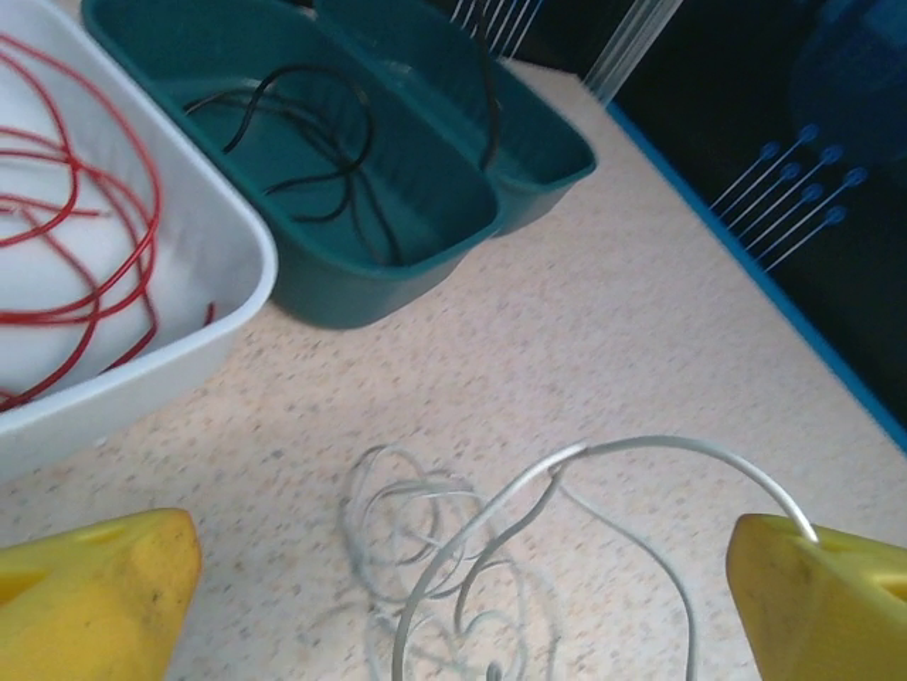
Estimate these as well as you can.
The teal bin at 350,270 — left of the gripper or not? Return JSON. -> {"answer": true}
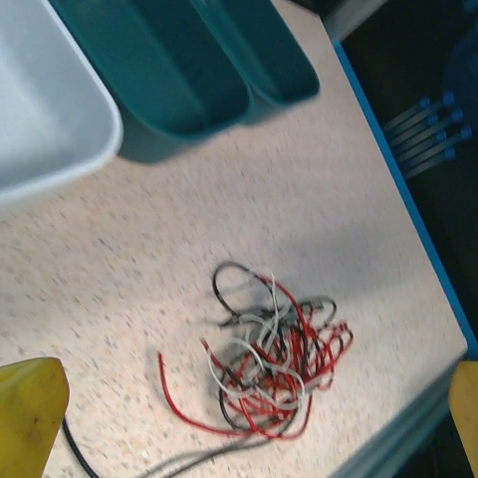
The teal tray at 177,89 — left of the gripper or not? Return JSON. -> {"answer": true}
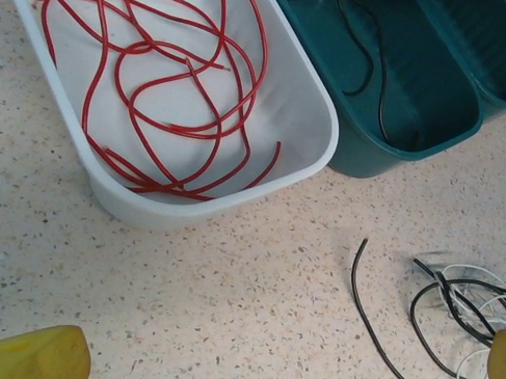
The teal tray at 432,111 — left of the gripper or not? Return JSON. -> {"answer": false}
